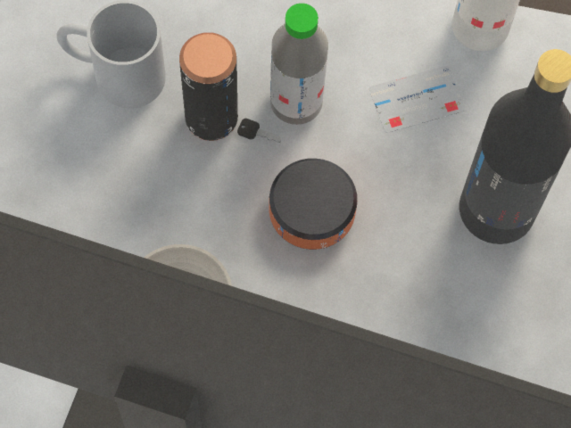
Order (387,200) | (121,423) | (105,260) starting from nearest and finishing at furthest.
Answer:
(105,260) < (121,423) < (387,200)

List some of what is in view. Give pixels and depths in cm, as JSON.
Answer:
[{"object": "can", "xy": [210, 86], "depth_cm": 133.9}]

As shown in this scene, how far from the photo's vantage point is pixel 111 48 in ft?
4.840

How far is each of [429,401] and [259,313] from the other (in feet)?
0.432

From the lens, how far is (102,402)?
1.344 metres

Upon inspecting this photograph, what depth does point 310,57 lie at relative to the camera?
1.346m

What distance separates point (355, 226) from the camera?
56.09 inches

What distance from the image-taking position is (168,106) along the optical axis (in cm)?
146.9

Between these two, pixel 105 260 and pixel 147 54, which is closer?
pixel 105 260

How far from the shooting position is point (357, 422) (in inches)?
40.04

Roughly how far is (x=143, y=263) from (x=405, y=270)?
0.583 metres

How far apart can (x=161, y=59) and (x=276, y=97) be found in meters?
0.119

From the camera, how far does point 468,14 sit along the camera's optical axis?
57.01 inches

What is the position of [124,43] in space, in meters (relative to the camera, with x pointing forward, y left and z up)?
(1.478, 0.163, 0.173)

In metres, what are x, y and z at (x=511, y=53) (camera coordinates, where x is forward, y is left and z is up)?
(1.499, -0.233, 0.165)

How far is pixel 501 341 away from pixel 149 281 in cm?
58.9

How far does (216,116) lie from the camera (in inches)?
55.15

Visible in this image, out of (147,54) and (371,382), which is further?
(147,54)
